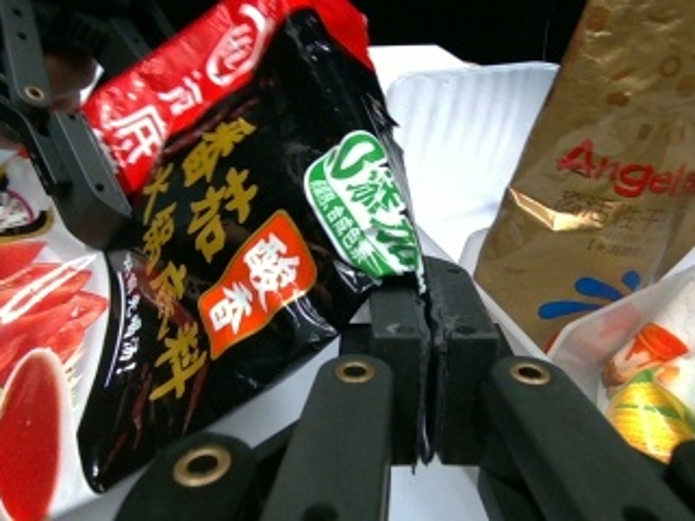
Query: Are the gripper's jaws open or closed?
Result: Closed, pinching a packet's edge
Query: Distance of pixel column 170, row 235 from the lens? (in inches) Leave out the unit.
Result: 5.7
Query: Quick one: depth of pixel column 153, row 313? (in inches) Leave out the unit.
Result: 5.6
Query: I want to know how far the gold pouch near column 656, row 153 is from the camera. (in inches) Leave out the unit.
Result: 5.9
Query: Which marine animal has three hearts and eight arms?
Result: An octopus
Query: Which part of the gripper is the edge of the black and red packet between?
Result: Between its two jaws
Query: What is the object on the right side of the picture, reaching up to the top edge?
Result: It is a shiny gold bag with red lettering and a blue design.
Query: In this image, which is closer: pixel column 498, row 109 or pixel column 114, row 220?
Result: pixel column 114, row 220
